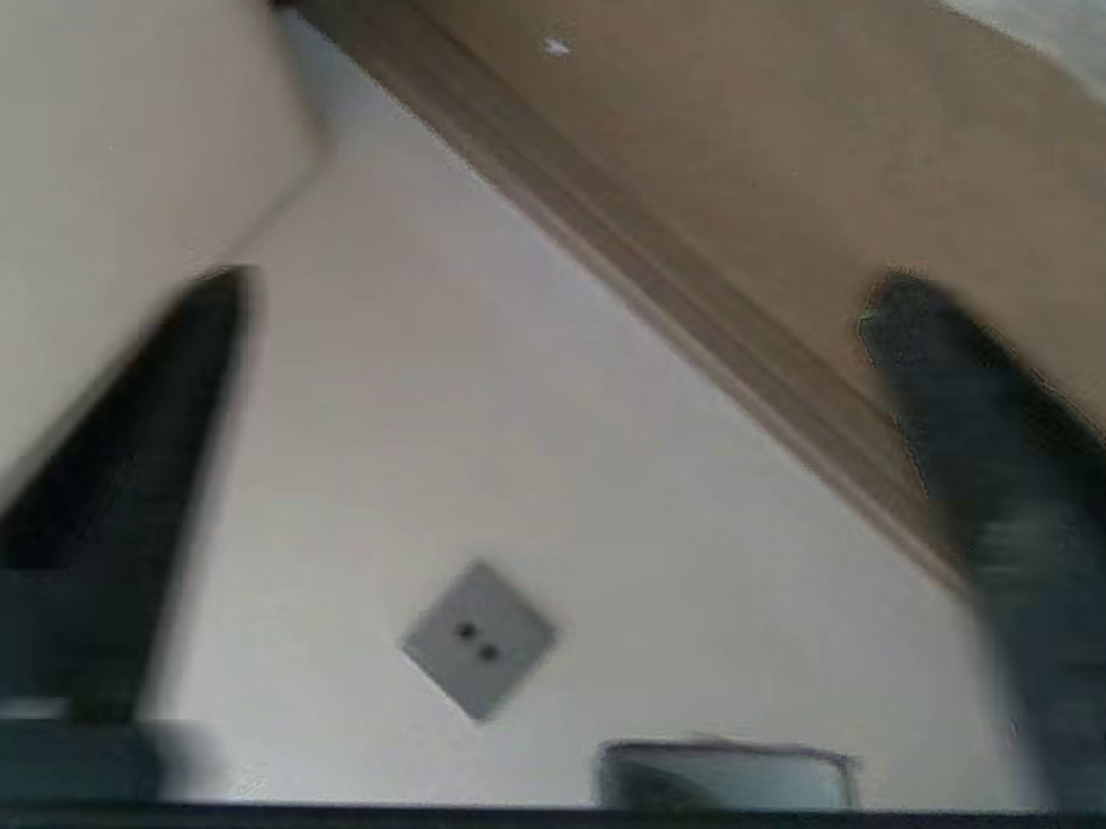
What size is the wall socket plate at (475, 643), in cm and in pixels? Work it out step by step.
True size ≈ 9.1 cm
Edges: (438, 685), (519, 596)
Size in pixels = √((519 − 438)² + (685 − 596)²) = 120 px
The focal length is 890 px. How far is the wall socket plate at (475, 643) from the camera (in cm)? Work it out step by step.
Depth = focal length × true size / size in pixels = 890 × 9.1 / 120 = 67.5 cm
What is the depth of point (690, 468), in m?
0.701
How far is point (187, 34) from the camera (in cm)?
48.2
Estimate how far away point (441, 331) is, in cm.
72.1
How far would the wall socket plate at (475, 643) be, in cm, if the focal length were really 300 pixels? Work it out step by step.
Depth = focal length × true size / size in pixels = 300 × 9.1 / 120 = 22.8 cm
